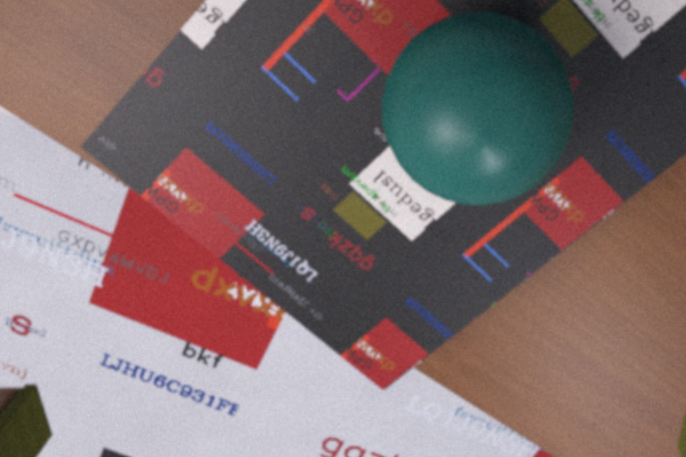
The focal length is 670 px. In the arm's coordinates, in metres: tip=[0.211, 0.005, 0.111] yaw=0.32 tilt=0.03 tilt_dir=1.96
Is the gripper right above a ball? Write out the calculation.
Ball: at (478, 108)
Going straight down, the gripper lands at: (404, 158)
Gap right in the image ≈ 0.020 m
Gap up in the image ≈ 0.019 m
Image right, in the arm's axes = (cos(yaw), sin(yaw)) = (cos(0.32), sin(0.32)) = (0.949, 0.315)
Image up, in the arm's axes = (-sin(yaw), cos(yaw)) = (-0.315, 0.949)
Move = gap right · image right + gap up · image up = 0.020 · (0.949, 0.315) + 0.019 · (-0.315, 0.949) = (0.013, 0.024) m
Goal = tip + move = (0.211, 0.005) + (0.013, 0.024) = (0.224, 0.029) m
Length of the move = √(0.013² + 0.024²) = 0.027 m
Lined up (within 0.02 m)? 0.027 ≥ 0.02, so no
